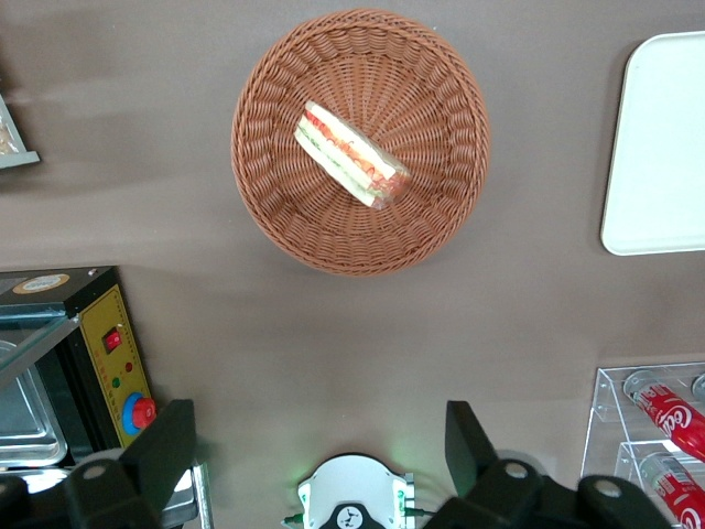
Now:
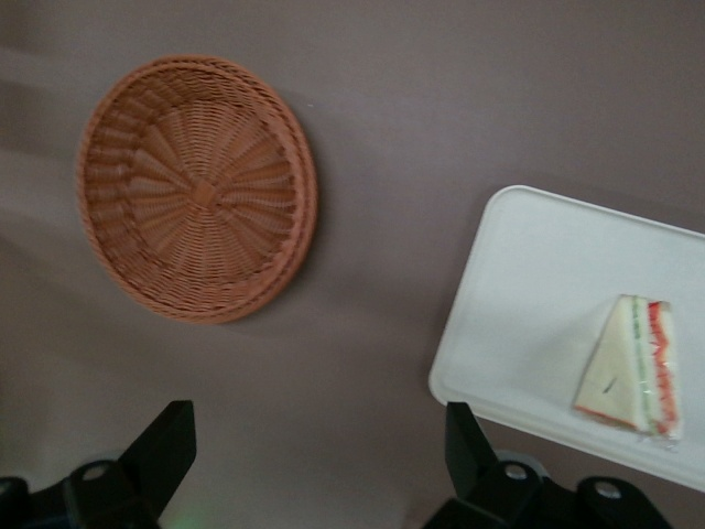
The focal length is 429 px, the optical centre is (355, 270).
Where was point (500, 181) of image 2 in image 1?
[637, 37]
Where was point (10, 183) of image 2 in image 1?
[146, 214]
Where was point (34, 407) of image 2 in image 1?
[244, 402]
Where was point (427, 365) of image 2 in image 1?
[595, 229]
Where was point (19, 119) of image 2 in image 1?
[132, 147]
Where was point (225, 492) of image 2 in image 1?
[440, 401]
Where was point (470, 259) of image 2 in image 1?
[618, 121]
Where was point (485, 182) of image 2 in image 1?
[620, 43]
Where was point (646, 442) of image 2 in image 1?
out of view
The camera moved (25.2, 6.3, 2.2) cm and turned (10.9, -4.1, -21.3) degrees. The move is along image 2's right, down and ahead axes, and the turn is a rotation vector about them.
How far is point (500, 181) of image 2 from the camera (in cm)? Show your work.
Same point in image 1: (637, 37)
Lens distortion: small
Corrected for the turn = (637, 37) rotated by (-10.9, 4.1, 21.3) degrees = (716, 242)
Parallax in x = 716 − 500 = 216 px
Pixels from centre = 716 − 355 = 361 px
Depth = (focal length × move right − pixels from centre × move ahead) ÷ parallax = (429 × 25.2 − 361 × 2.2) ÷ 216 = (10810.8 − 794.2) ÷ 216 = 10016.6 ÷ 216 = 46.4 cm
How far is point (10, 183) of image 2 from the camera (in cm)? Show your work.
Same point in image 1: (146, 214)
Lens distortion: small
Corrected for the turn = (146, 214) rotated by (-10.9, 4.1, 21.3) degrees = (204, 232)
Parallax in x = 204 − 10 = 194 px
Pixels from centre = 204 − 355 = -151 px
Depth = (focal length × move right − pixels from centre × move ahead) ÷ parallax = (429 × 25.2 − (-151) × 2.2) ÷ 194 = (10810.8 − (-332.2)) ÷ 194 = 11143 ÷ 194 = 57.4 cm
